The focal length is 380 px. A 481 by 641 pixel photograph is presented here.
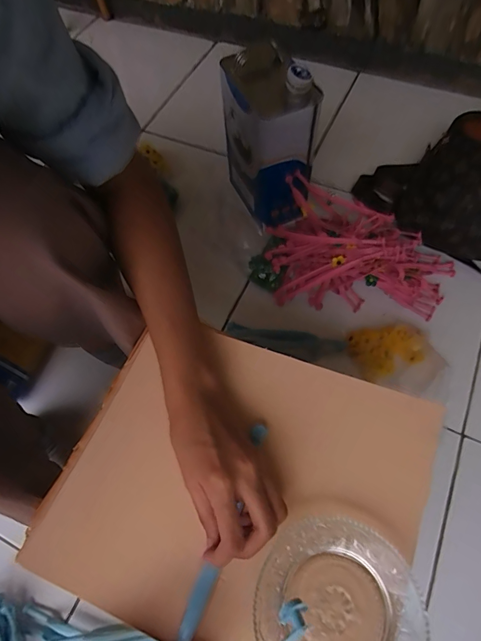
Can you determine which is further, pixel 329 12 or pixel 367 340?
pixel 329 12

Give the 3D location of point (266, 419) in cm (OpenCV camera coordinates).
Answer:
(2.3, 8.8, 33.9)

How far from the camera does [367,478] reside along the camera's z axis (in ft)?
1.023

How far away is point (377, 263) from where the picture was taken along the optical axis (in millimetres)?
617

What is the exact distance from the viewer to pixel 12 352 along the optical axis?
21.20 inches

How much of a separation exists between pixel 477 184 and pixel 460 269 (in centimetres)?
15.7

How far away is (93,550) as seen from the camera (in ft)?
1.012

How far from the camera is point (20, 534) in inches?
20.84

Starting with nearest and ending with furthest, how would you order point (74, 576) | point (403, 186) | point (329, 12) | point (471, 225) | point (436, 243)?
point (74, 576)
point (471, 225)
point (436, 243)
point (403, 186)
point (329, 12)

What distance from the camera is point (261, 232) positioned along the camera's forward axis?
671 millimetres

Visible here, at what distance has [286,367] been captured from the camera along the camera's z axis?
362mm

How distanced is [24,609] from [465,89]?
1.219 meters

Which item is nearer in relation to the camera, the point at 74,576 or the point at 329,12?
the point at 74,576

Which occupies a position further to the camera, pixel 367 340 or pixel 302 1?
pixel 302 1

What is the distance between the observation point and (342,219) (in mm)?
685

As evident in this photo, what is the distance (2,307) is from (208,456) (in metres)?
0.181

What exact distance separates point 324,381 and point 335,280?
33.0cm

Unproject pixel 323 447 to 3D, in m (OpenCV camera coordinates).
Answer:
(0.071, 0.109, 0.327)

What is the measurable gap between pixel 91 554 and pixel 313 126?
23.49 inches

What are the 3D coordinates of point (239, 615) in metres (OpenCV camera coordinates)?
(-0.001, 0.214, 0.276)

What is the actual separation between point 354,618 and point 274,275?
1.559ft

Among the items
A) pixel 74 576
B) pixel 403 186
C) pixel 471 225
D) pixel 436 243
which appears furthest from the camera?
pixel 403 186

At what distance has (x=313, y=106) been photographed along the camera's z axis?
21.30 inches
